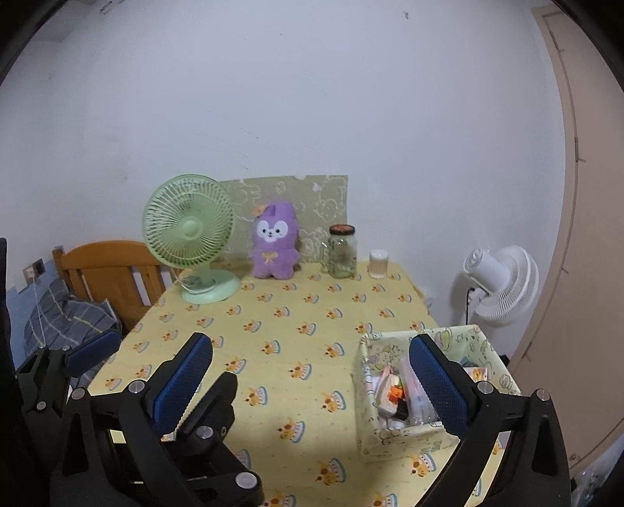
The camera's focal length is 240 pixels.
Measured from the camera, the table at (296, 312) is 53.8 cm away.
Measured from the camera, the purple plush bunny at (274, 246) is 65.7 cm away.
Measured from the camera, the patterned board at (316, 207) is 71.8 cm away.
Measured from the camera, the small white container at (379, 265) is 66.0 cm away.
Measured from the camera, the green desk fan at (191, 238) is 46.2 cm away.
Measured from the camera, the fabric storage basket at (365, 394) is 23.3 cm away.
